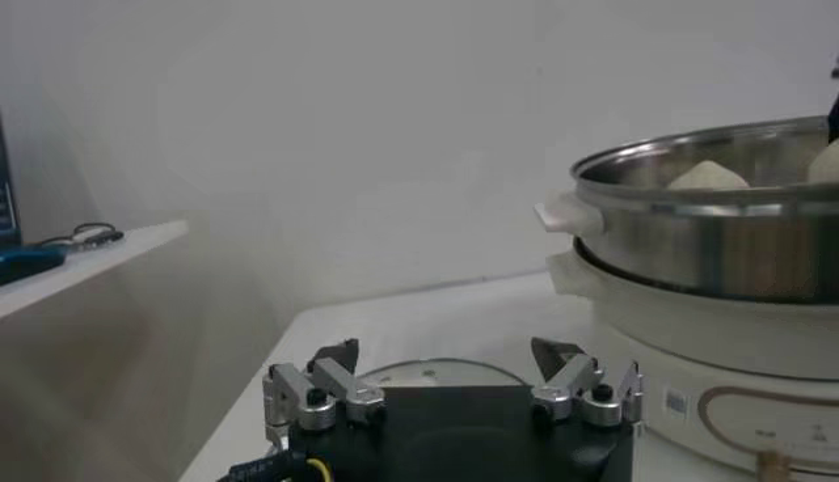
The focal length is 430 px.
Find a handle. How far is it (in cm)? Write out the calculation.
Position in the image: (569, 216)
Edge pixels: (536, 214), (601, 214)
Size in the image = 601 − 536 = 65 px
True size ≈ 5.6 cm
Depth = focal length × true size / size in the image = 430 × 5.6 / 65 = 37.0 cm
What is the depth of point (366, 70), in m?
0.667
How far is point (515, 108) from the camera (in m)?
0.673
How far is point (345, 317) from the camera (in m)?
0.718
